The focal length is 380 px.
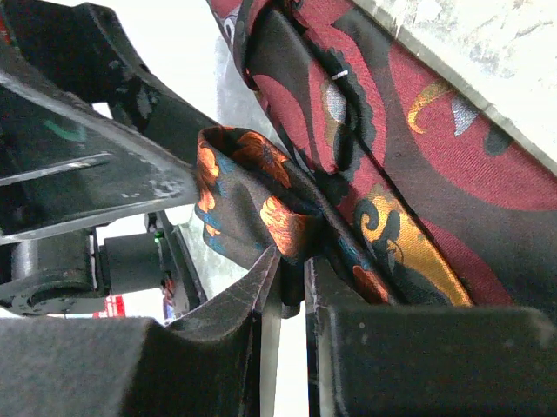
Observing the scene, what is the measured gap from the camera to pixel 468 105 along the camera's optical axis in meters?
0.085

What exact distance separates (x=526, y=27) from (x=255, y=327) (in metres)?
0.083

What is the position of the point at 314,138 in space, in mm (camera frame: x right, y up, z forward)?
(13, 25, 132)

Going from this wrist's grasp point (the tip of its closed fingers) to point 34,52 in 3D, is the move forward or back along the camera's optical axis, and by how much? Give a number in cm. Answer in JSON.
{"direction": "forward", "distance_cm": 3.4}

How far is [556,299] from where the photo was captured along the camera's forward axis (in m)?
0.071

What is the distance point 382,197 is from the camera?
112 millimetres

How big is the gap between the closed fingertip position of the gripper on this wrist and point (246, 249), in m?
0.021

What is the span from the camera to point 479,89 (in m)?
0.086

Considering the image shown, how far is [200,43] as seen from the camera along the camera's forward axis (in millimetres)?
280

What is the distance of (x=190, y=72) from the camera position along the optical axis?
0.310 m

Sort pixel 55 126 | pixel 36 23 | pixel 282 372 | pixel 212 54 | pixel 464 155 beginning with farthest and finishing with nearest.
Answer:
pixel 212 54 > pixel 36 23 > pixel 55 126 > pixel 282 372 > pixel 464 155

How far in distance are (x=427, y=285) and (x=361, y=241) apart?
2.9 centimetres

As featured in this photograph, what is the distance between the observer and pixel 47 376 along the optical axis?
0.032m

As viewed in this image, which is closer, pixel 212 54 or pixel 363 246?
pixel 363 246

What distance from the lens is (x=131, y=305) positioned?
56.3 cm

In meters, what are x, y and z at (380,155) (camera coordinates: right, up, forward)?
(0.032, 0.017, 0.115)

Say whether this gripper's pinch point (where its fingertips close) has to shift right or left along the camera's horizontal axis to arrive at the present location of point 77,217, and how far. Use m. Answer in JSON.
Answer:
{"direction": "left", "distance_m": 0.089}

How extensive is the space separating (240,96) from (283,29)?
0.274 ft

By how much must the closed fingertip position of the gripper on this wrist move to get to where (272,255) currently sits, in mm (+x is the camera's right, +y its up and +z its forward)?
(-9, 2, -20)

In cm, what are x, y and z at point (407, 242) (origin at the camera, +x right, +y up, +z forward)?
(3.7, -1.0, 10.5)

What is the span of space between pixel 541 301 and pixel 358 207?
6.0 cm

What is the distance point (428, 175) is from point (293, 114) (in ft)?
0.205

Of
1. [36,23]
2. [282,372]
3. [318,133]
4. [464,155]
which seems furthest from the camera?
[36,23]

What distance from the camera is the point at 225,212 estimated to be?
15.4 centimetres

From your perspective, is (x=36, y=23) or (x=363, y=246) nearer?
(x=363, y=246)

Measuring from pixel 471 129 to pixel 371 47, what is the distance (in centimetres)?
4.3

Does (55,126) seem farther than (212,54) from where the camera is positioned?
No
